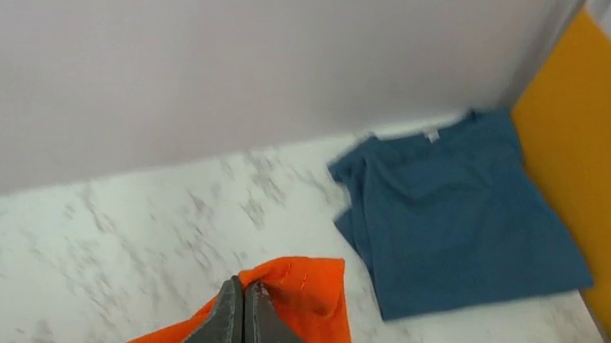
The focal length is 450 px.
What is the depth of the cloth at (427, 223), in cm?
55.0
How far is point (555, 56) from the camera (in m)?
0.528
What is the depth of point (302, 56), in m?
0.547
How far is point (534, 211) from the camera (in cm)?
55.0
